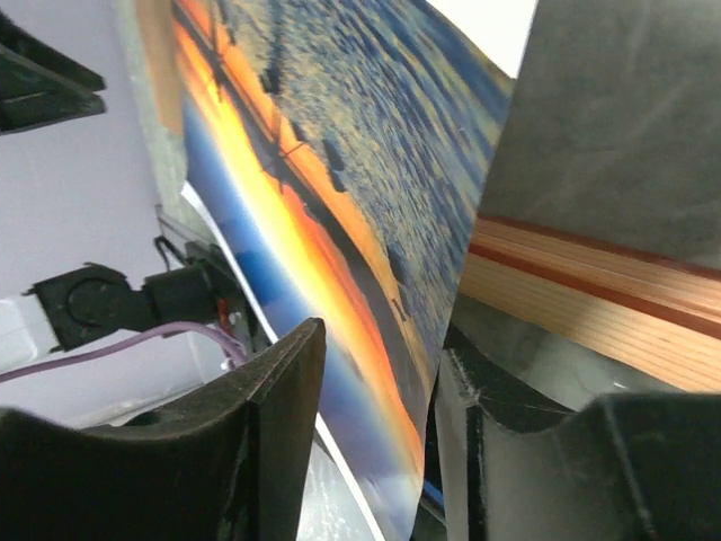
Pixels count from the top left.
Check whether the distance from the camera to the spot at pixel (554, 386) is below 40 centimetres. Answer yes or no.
yes
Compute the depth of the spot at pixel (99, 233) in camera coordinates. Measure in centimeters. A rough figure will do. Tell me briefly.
71 centimetres or so.
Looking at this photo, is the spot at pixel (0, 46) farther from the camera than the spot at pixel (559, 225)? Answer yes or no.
yes
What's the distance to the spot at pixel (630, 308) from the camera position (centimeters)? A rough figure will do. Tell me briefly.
Close to 12 centimetres.
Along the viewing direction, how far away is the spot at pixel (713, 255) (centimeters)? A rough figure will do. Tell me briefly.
Somewhere near 10 centimetres.
